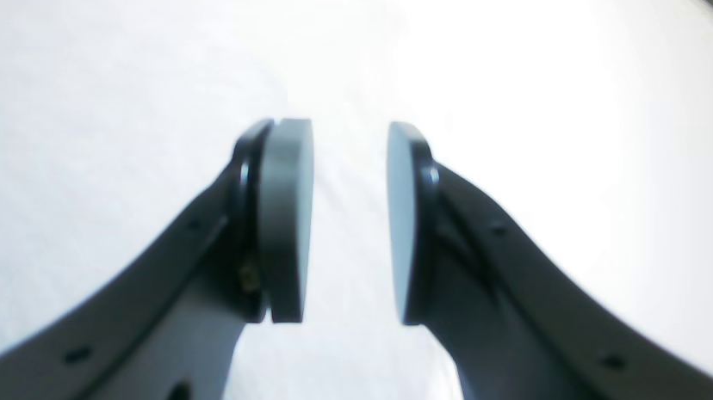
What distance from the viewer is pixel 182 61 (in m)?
0.28

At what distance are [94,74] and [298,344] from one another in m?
0.18

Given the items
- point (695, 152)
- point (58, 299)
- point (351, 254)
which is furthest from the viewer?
point (695, 152)

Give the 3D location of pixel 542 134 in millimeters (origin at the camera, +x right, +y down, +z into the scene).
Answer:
(145, -51, 370)

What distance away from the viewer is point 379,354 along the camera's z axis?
22.5cm

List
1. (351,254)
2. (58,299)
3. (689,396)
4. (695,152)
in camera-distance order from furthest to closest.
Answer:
(695,152) → (351,254) → (58,299) → (689,396)

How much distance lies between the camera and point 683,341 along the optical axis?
309mm

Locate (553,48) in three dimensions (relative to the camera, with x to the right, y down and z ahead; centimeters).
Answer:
(18.6, -14.4, 44.8)

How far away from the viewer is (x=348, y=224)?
0.26 m

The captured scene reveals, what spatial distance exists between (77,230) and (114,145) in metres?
0.05

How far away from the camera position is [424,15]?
15.69 inches

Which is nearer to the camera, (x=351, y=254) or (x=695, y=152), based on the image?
(x=351, y=254)

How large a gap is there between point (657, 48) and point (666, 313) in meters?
0.35

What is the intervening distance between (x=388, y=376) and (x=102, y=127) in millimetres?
186

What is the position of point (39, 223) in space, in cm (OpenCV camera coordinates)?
(-13.7, 1.0, 20.0)

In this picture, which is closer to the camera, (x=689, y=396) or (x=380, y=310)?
(x=689, y=396)

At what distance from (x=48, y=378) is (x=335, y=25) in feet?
1.08

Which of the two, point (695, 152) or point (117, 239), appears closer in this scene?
point (117, 239)

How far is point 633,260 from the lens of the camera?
0.33m

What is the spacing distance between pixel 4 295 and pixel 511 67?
38.0 centimetres

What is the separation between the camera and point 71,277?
0.19 m

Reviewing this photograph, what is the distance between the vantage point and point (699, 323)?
32.4cm

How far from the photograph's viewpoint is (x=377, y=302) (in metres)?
0.24
